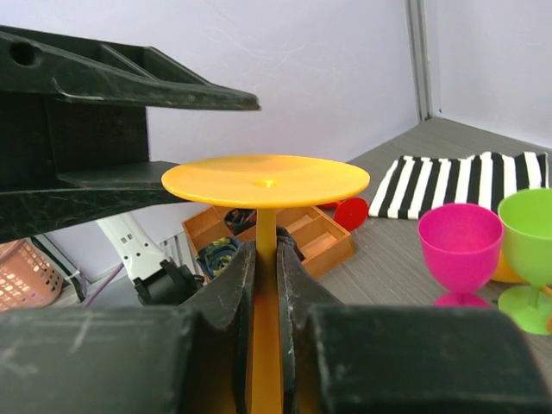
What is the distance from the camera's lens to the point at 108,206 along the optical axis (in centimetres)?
13.5

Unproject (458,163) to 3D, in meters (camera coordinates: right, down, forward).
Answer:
(0.392, -0.099, 0.704)

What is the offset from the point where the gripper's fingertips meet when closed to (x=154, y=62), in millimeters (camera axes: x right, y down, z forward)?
(-55, -91, 16)

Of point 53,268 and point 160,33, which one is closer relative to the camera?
point 160,33

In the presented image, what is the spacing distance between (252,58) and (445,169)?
0.479m

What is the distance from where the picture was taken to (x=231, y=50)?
72.4cm

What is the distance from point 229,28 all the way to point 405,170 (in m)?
0.483

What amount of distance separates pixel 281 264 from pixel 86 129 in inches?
4.43

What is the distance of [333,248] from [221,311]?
0.530m

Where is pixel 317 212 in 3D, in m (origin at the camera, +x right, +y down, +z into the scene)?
(0.093, 0.003, 0.678)

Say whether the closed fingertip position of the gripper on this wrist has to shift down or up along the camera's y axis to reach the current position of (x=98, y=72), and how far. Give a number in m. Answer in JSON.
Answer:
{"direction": "up", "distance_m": 0.067}

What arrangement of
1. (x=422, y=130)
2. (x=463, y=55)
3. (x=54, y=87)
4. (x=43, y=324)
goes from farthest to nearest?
1. (x=422, y=130)
2. (x=463, y=55)
3. (x=54, y=87)
4. (x=43, y=324)

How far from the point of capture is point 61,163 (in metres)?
0.149

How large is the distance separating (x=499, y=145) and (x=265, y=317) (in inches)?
31.44

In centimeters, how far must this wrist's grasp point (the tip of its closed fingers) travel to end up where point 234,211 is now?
61.9

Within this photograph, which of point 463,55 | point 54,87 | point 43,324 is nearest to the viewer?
point 43,324

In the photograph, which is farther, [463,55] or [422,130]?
[422,130]

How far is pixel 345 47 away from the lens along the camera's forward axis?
804 millimetres

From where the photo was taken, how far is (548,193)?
1.216 ft

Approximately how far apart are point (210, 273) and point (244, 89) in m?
0.420

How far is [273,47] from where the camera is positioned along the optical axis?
29.53 inches

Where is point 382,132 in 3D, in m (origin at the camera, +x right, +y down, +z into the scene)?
(0.311, -0.220, 0.945)

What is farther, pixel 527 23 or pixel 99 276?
pixel 99 276

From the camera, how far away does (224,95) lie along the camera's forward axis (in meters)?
0.125

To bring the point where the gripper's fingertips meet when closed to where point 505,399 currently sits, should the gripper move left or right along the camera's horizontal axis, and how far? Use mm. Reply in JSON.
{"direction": "right", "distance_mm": 23}

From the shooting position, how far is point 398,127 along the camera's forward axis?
95.5 centimetres

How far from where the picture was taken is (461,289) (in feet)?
1.271
